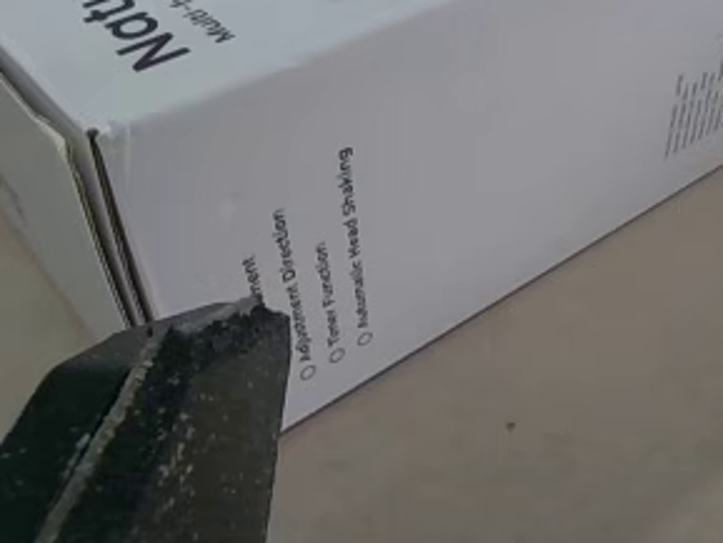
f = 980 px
Operator: The point at (661, 339) closer than 13 cm to the lens? Reply YES or NO.
Robot: NO
Operator: Farther one, the point at (634, 38) or the point at (173, 411)?
Robot: The point at (634, 38)
Operator: What's the depth of the point at (581, 56) in this frame? Answer in cm. No need to be exact.
Robot: 19 cm
Operator: Which is nearer to the camera, would you say: the point at (586, 243) or the point at (168, 201)?
Robot: The point at (168, 201)
Operator: What is the Euclidean distance between the point at (634, 38) and the point at (661, 339)? Answer in cm. No need to be exact.
Robot: 7 cm
